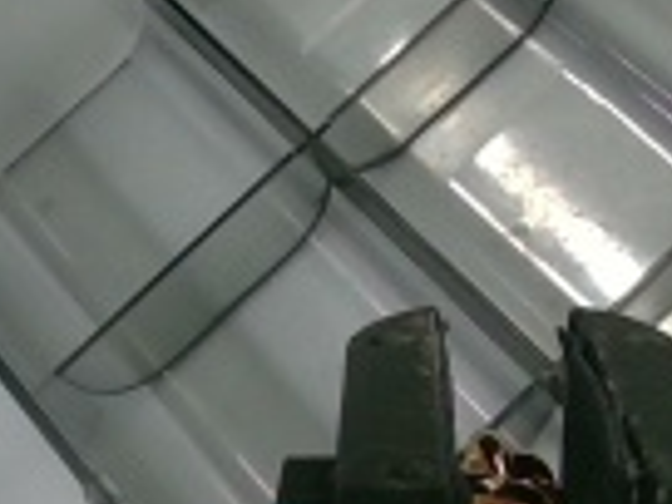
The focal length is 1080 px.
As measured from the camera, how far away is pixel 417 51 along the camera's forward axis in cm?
18.9

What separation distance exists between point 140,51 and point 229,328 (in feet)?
0.214

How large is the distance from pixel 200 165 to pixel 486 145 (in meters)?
0.057

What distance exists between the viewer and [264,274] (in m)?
0.204

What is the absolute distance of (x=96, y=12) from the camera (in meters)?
0.220

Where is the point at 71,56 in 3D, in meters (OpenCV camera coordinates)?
(-0.051, -0.038, 0.224)

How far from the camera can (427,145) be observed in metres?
0.207

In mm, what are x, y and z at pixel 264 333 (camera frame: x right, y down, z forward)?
(-13, 15, 201)

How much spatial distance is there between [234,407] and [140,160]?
5.7 cm

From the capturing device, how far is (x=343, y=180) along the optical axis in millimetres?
192

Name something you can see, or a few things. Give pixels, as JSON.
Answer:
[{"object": "small copper-gold trinket", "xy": [511, 496]}]

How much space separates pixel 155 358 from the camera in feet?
0.653

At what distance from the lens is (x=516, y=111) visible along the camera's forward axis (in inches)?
8.03

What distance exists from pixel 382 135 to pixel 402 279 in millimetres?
26

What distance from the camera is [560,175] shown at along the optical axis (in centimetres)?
19.7
